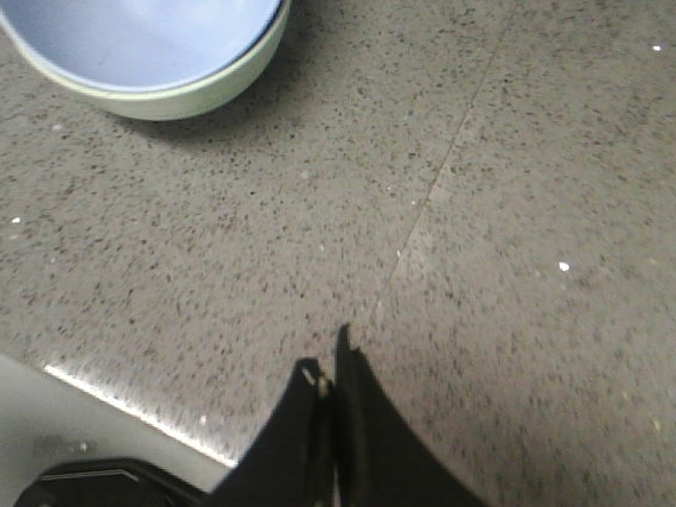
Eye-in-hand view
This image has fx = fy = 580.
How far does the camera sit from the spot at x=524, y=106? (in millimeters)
314 mm
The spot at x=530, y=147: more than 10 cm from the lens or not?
yes
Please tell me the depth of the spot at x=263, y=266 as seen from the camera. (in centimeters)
28.5 cm
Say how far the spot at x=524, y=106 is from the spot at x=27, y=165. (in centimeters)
26.3 cm
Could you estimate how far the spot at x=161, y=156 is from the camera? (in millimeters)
303 mm
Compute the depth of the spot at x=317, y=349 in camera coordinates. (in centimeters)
27.3 cm
